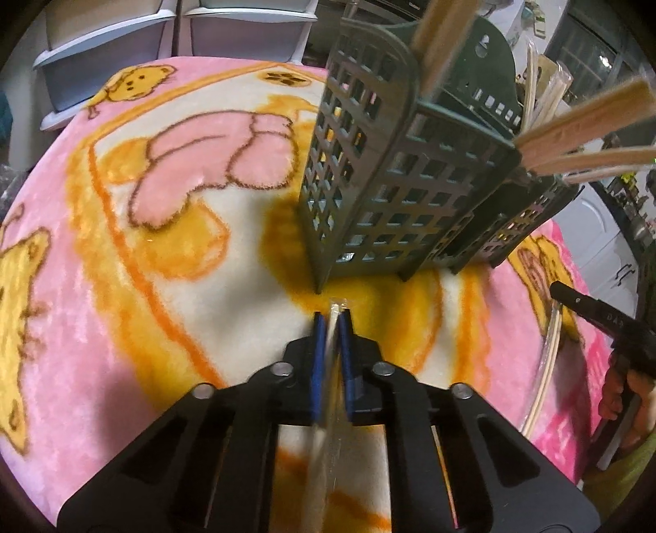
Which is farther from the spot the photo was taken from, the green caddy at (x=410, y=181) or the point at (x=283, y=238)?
point at (x=283, y=238)
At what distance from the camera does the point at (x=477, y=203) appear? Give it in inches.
3.9
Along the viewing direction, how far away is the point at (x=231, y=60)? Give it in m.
0.348
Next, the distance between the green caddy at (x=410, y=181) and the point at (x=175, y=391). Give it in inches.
5.1
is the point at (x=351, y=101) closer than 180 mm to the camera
Yes.
